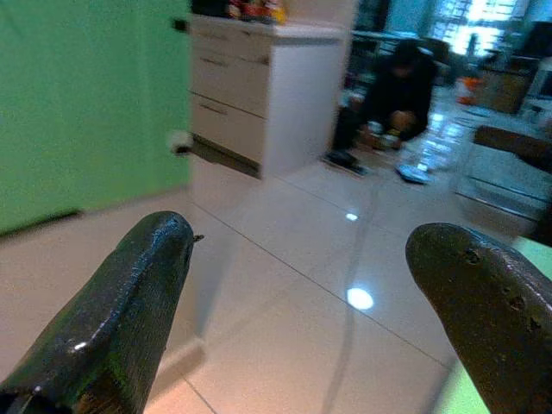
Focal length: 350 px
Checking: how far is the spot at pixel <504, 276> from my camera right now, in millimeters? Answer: 70 millimeters
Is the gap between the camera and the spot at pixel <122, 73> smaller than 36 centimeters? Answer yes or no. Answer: no
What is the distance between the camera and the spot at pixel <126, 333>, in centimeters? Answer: 6.2 centimeters
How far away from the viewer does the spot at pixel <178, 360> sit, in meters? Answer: 0.827 meters
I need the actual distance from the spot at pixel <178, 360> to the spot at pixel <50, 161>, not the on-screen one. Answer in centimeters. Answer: 56.4 centimeters
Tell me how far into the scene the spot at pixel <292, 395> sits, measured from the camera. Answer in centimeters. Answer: 84.3 centimeters
